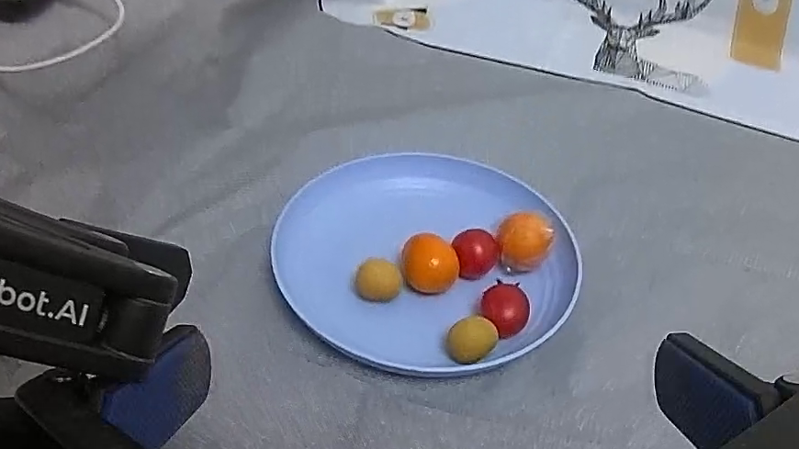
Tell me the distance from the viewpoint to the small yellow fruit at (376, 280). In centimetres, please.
41.1 centimetres
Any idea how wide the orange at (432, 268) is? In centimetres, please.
3.6 centimetres
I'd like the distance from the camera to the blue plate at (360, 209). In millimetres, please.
479 millimetres
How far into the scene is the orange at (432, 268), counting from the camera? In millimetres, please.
416 millimetres
